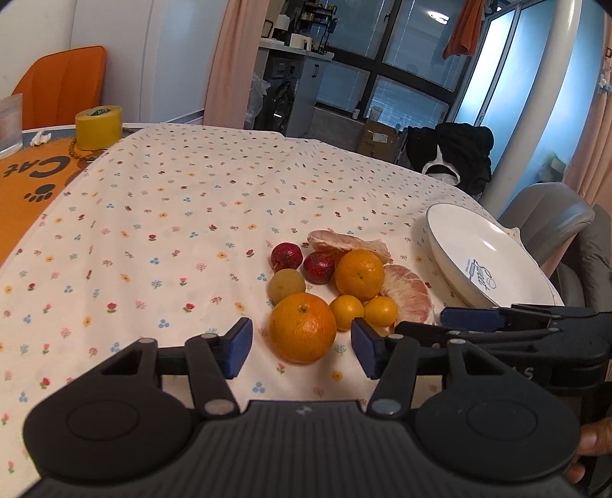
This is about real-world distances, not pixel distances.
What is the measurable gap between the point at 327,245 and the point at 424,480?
199 mm

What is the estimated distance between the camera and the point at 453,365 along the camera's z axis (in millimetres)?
75

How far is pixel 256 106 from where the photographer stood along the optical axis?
1352 mm

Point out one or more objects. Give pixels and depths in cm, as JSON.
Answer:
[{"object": "yellow tape roll", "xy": [98, 127], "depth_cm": 29.8}]

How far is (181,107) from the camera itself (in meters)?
0.871

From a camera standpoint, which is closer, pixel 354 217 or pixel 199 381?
pixel 199 381

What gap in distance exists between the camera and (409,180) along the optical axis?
48.9 centimetres

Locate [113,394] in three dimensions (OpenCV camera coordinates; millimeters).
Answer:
(-48, 35, 55)

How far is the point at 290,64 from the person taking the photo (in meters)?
1.518

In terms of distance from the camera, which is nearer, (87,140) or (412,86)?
(87,140)

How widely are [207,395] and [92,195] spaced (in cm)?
26.5

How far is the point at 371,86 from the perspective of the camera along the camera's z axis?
233.0cm

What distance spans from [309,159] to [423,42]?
2.609 meters

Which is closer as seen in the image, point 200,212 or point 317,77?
point 200,212

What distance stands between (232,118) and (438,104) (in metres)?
2.123

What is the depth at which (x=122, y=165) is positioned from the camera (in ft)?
0.860

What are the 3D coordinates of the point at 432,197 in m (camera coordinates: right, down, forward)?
(0.223, -0.101, 0.450)

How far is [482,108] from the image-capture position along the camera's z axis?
1467mm
